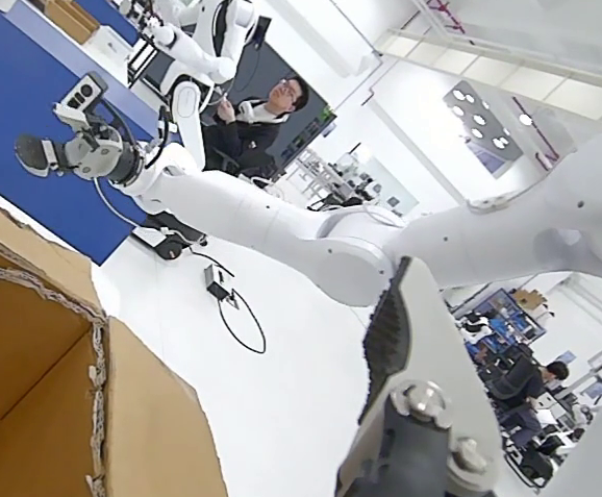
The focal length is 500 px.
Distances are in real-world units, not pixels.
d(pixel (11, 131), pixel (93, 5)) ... 2059 mm.
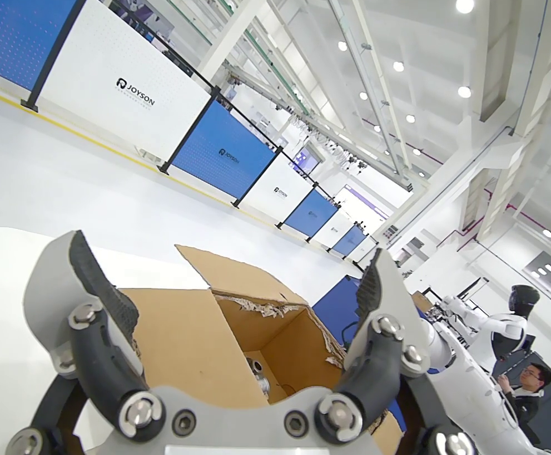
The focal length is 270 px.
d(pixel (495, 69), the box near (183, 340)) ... 7864 mm.
